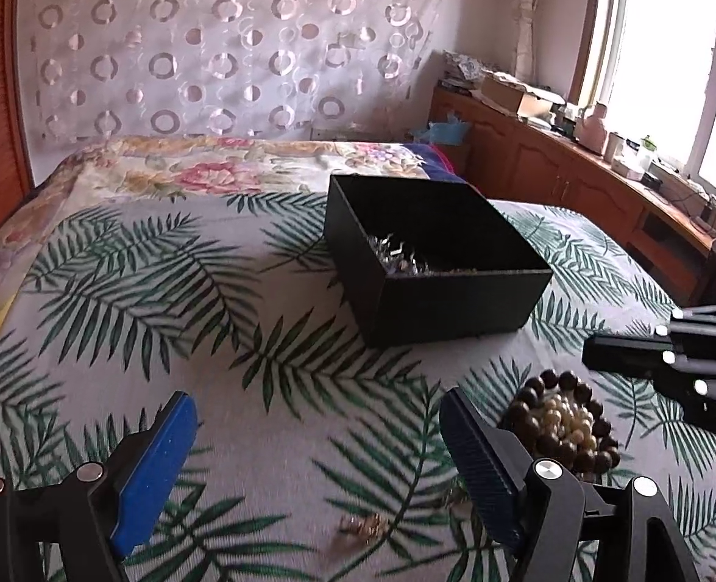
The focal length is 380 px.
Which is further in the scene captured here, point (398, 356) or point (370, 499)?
point (398, 356)

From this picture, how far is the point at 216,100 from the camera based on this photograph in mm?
1727

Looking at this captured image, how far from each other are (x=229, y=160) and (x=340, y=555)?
125.6 centimetres

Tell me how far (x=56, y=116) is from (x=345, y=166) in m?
1.647

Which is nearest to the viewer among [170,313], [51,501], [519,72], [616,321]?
[51,501]

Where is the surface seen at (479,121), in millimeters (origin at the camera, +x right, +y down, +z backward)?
(676, -914, -1819)

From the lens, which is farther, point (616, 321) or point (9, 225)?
point (9, 225)

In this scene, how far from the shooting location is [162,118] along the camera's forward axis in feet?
5.482

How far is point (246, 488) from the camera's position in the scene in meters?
0.145

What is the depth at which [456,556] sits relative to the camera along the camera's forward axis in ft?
0.443

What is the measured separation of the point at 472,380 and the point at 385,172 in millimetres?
1157

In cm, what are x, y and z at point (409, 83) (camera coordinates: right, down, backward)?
(34.0, -125.1, -202.1)

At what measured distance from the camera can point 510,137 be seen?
5.387 feet

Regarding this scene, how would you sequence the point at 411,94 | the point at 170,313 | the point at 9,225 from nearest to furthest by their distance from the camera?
the point at 170,313, the point at 9,225, the point at 411,94

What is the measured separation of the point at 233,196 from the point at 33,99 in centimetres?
205.4

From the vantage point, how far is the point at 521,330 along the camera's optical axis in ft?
0.872

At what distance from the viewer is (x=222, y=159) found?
1.165 m

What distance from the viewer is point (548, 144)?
143.8 cm

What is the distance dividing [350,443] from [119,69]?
2.110 metres

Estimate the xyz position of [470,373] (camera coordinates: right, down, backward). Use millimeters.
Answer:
(71, 51, -225)

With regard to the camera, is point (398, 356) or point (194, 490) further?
point (398, 356)

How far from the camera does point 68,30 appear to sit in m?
1.116

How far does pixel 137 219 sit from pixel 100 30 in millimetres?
1895
